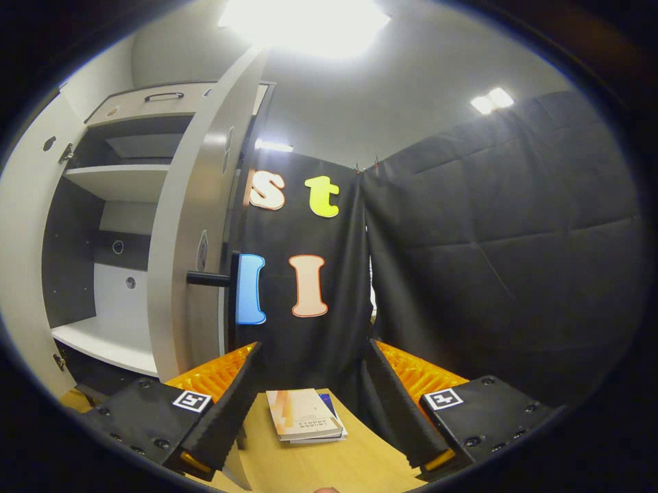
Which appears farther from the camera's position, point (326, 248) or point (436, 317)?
point (326, 248)

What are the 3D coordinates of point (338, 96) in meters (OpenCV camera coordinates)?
(0.094, -1.268, 1.266)

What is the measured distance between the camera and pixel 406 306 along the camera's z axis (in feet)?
2.686

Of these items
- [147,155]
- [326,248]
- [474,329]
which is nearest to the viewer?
[147,155]

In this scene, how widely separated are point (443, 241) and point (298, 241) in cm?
58.4

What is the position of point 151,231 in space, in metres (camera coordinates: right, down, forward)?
(-0.481, -0.052, 0.447)

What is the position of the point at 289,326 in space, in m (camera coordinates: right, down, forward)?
(-0.154, 0.365, 0.805)

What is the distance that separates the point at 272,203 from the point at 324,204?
0.279m

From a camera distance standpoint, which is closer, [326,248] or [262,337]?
[262,337]

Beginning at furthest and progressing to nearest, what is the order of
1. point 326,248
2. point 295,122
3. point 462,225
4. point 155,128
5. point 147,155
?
point 295,122 > point 326,248 > point 462,225 > point 147,155 > point 155,128

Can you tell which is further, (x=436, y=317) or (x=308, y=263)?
(x=308, y=263)

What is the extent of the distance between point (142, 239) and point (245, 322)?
45.2 centimetres

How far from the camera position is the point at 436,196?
76.8 cm

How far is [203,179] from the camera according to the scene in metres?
0.131

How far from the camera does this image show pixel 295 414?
17.36 inches

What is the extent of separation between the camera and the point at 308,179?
3.428ft

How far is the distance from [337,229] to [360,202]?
242mm

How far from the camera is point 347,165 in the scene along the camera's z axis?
1295 millimetres

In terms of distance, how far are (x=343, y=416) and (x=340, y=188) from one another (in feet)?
3.953

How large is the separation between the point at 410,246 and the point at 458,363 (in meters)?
0.551

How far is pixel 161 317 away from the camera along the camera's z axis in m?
0.083

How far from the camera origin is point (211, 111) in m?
0.111

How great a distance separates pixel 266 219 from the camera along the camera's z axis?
0.868 meters
